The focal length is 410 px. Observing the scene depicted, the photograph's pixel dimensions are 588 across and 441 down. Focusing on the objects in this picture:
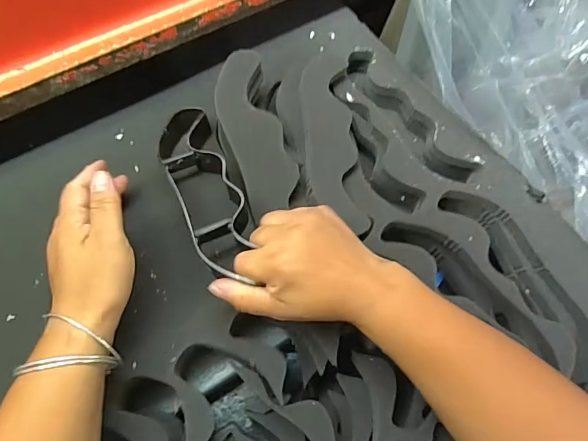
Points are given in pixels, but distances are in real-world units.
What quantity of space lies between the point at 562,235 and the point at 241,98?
0.34 meters

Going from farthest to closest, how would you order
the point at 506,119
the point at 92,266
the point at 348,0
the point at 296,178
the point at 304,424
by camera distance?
the point at 348,0 → the point at 506,119 → the point at 296,178 → the point at 304,424 → the point at 92,266

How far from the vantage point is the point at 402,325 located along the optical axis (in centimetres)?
29.6

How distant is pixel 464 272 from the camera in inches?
15.73

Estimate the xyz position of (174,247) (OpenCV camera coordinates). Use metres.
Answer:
(-0.114, 0.025, 0.393)

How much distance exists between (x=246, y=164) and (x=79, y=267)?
6.61 inches

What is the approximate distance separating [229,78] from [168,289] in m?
0.21

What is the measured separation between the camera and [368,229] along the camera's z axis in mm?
388

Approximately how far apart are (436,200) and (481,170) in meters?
0.06

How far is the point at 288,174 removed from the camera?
38.6 cm

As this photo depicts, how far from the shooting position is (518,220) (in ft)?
1.30

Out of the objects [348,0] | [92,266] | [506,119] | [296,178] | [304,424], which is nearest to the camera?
[92,266]

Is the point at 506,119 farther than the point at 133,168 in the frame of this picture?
Yes

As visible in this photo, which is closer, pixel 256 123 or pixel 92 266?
pixel 92 266

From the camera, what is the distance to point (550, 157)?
48.1 cm

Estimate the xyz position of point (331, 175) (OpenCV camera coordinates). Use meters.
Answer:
(0.036, -0.043, 0.395)

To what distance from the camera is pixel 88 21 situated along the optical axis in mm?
371

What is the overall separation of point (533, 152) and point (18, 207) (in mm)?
569

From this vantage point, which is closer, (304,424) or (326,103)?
(304,424)

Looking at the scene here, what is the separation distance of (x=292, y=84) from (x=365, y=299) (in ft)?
0.81

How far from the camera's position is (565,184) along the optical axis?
1.571 feet

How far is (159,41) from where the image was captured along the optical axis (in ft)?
1.32

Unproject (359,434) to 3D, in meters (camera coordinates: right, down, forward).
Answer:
(0.055, 0.181, 0.348)
